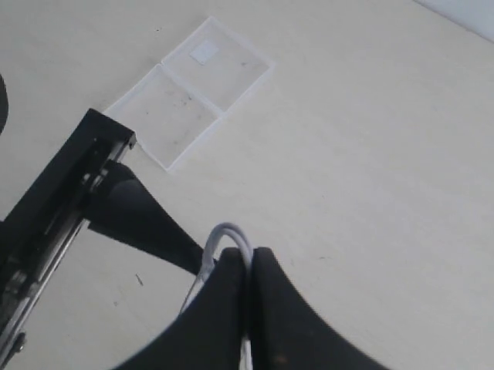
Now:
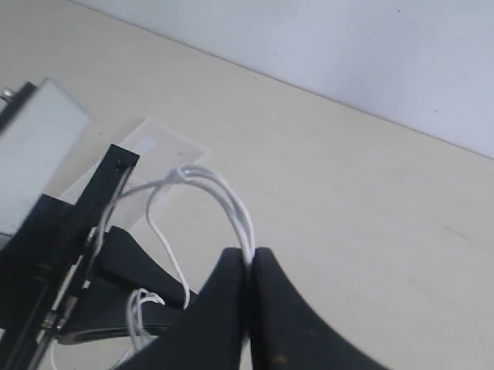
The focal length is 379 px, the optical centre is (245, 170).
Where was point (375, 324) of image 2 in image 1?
[432, 280]
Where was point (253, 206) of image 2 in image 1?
[318, 135]
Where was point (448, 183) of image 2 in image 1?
out of view
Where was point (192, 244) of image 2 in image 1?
[250, 170]
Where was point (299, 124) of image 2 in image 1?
[385, 38]
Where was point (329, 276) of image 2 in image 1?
[392, 223]
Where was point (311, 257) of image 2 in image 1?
[375, 200]
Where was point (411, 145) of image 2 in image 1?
out of view
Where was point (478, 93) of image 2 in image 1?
out of view
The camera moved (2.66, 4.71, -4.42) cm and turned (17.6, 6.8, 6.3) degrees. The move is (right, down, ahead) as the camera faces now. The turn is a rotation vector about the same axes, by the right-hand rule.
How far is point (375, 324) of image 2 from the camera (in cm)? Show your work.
Same point in image 1: (432, 280)
Lens distortion: small
Corrected for the turn = (432, 280) rotated by (-17.6, -6.8, -6.3) degrees = (418, 390)
Shift in y = 390 - 324 = 66 px
Pixels from centre = 390 - 170 = 220 px
Depth = (focal length · move down - pixels from centre · move ahead) / shift = (379 · 4.71 - 220 · (-4.42)) / 66 = (1785.09 - (-972.4)) / 66 = 2757.49 / 66 = 41.8 cm
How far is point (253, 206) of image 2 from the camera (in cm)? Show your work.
Same point in image 1: (318, 135)
Lens distortion: small
Corrected for the turn = (318, 135) rotated by (-17.6, -6.8, -6.3) degrees = (275, 247)
Shift in y = 247 - 206 = 41 px
Pixels from centre = 247 - 170 = 77 px
Depth = (focal length · move down - pixels from centre · move ahead) / shift = (379 · 4.71 - 77 · (-4.42)) / 41 = (1785.09 - (-340.34)) / 41 = 2125.43 / 41 = 51.8 cm
